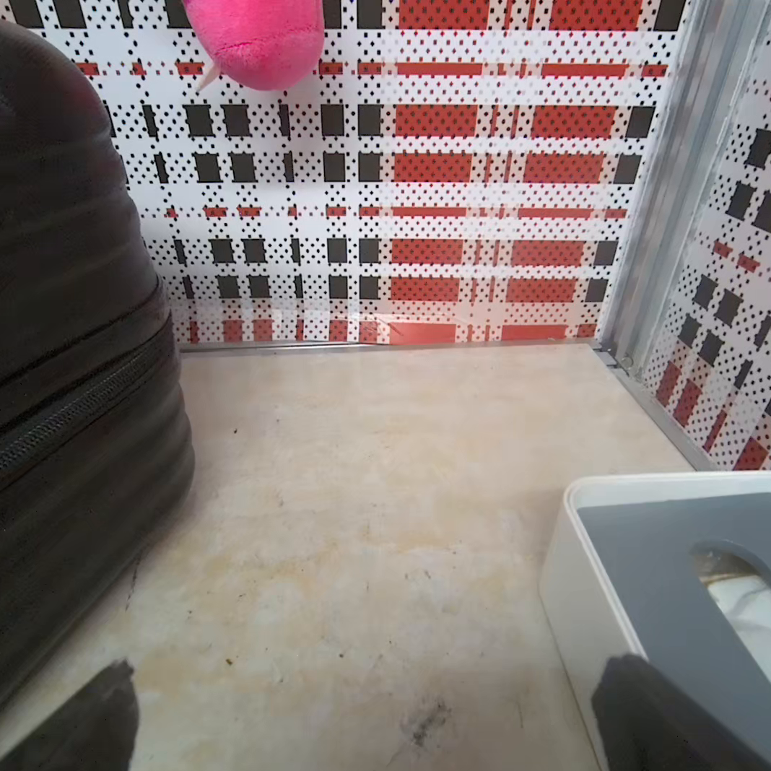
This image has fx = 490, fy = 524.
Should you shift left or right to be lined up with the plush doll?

left

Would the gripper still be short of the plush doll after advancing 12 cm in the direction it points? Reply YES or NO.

YES

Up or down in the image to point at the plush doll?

up

